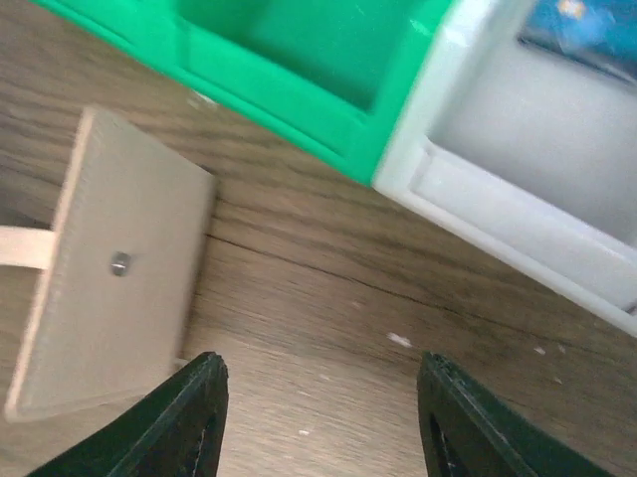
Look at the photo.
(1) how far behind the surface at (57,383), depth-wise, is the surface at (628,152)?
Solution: About 5.3 centimetres further away.
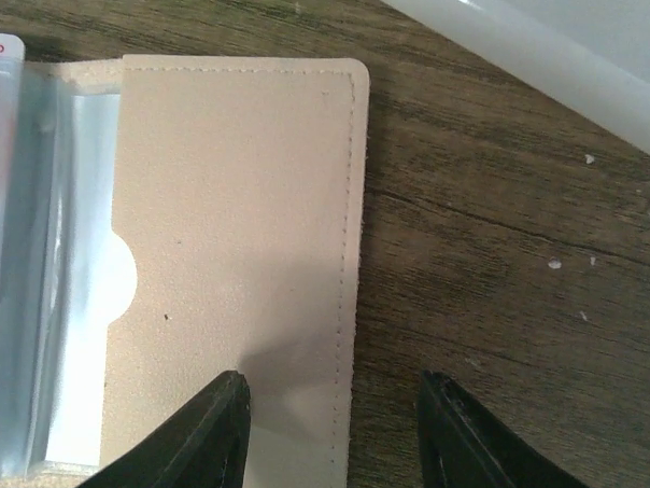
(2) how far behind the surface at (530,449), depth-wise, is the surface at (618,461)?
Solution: About 3.5 centimetres further away.
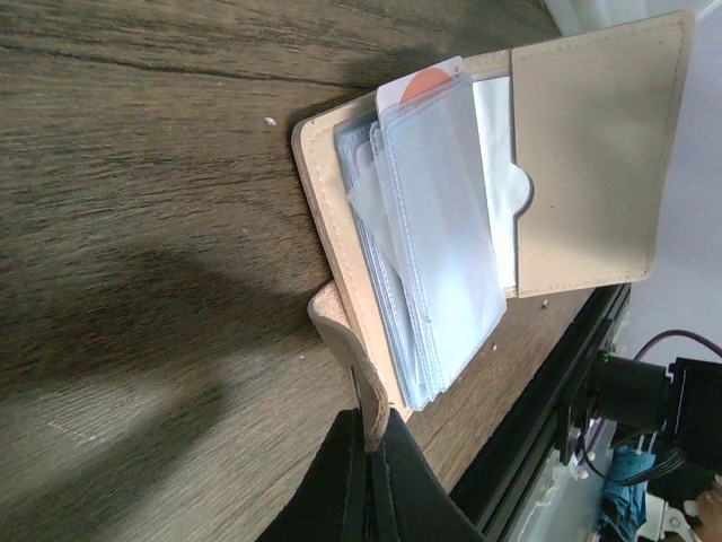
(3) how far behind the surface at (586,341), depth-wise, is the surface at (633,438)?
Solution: About 28.8 centimetres further away.
